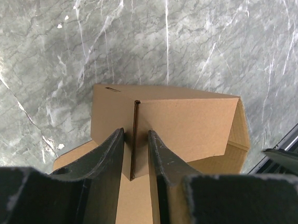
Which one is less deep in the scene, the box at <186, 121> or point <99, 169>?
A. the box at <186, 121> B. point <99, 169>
B. point <99, 169>

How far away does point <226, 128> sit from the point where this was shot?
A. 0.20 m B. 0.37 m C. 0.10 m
A. 0.20 m

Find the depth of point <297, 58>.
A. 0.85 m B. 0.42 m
B. 0.42 m

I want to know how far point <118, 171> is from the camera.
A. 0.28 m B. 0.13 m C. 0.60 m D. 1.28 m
B. 0.13 m

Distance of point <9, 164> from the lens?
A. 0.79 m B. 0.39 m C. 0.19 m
C. 0.19 m

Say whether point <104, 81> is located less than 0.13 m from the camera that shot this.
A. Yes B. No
B. No

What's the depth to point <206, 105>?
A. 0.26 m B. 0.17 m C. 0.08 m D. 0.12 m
B. 0.17 m

